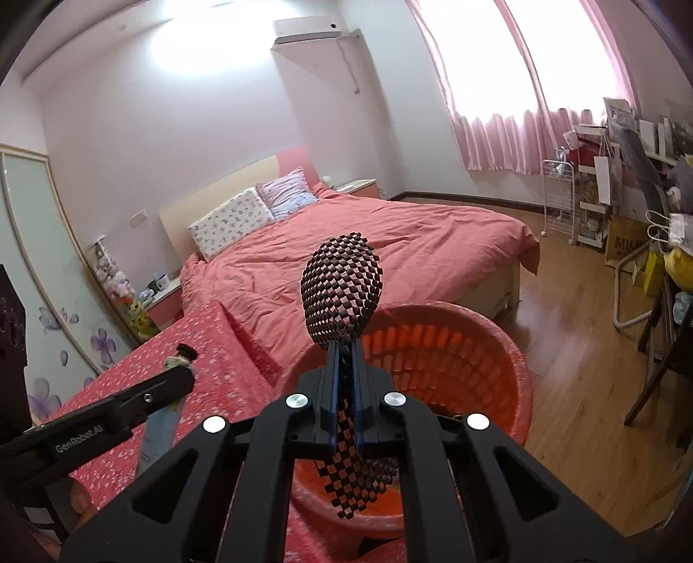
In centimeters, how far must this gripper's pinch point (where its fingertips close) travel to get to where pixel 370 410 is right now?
5.6

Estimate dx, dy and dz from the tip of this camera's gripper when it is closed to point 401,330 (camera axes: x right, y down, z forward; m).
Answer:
(0.073, 0.027, 0.222)

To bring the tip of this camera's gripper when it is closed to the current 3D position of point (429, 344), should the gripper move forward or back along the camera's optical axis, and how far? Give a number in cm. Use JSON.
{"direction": "forward", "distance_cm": 21.7}

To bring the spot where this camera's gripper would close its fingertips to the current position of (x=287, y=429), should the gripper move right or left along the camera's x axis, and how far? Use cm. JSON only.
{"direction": "left", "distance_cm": 1.8}

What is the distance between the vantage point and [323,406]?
0.076 meters

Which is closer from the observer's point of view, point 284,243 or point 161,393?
point 161,393

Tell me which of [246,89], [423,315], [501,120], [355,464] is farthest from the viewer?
[246,89]

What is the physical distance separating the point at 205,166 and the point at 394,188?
2127 mm

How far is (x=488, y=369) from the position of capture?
263 millimetres

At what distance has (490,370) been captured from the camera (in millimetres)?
258

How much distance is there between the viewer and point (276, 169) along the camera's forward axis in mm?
2216

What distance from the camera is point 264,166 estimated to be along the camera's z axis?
7.098ft

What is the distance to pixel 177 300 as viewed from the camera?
1799 mm

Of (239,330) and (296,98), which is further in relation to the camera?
(296,98)

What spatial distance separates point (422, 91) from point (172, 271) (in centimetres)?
292.9

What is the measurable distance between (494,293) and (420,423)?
1.113 meters

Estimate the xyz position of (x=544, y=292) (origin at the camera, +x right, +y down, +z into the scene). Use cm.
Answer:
(103.4, 5.0, 111.5)

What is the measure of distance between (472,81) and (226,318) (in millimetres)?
2427

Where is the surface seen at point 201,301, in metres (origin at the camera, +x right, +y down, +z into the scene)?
(-0.776, 0.095, 1.276)

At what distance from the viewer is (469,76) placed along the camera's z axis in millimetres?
1555

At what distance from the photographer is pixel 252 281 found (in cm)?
125.4

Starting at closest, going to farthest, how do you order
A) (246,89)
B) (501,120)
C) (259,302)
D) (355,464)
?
1. (355,464)
2. (259,302)
3. (501,120)
4. (246,89)

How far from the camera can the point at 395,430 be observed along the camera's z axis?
0.223 feet

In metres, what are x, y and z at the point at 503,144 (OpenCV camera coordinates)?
(1.283, -1.136, 1.699)

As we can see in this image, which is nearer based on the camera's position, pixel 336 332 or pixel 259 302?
pixel 336 332

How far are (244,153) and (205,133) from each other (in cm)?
42.6

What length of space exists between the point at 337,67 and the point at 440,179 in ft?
5.589
